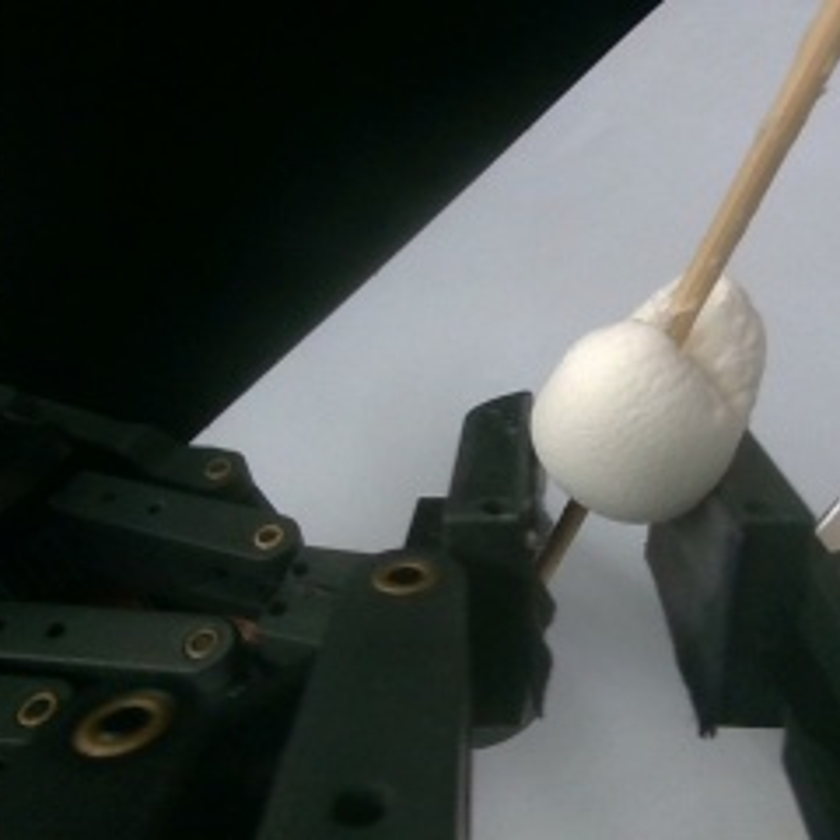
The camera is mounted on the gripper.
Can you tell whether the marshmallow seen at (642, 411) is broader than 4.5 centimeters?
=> No
